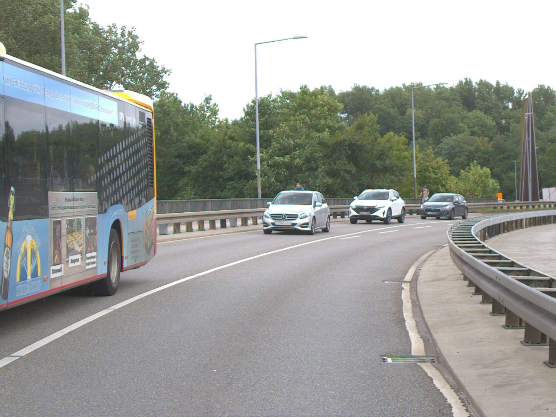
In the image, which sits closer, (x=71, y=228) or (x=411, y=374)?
(x=411, y=374)

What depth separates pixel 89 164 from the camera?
17.4 metres

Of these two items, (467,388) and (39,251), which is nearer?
(467,388)

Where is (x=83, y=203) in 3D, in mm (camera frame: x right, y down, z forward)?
(-2369, -61, 14451)

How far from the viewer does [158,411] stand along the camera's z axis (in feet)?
26.9

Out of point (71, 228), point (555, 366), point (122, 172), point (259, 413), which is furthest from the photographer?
point (122, 172)

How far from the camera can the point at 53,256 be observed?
43.3 feet

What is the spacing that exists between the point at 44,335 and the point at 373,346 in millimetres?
3360

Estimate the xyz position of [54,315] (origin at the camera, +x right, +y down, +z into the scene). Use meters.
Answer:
(-2.66, 1.27, 14.17)

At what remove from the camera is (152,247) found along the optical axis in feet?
61.9

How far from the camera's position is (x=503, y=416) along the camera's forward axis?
7807mm

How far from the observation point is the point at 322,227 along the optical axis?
41.8m

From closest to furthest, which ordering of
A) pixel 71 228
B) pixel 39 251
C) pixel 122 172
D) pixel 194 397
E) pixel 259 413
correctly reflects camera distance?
pixel 259 413
pixel 194 397
pixel 39 251
pixel 71 228
pixel 122 172

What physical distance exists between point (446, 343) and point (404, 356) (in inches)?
24.9

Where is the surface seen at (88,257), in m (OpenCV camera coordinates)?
(-2.35, 0.60, 14.71)

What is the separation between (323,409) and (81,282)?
6718 millimetres

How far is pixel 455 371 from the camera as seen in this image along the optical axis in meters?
10.2

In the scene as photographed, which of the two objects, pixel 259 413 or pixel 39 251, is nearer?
pixel 259 413

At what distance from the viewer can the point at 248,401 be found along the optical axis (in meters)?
8.63

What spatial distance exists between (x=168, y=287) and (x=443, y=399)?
10193mm

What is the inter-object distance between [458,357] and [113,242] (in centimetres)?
653

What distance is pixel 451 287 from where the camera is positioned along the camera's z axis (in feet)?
60.5

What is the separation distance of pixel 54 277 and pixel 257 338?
252cm
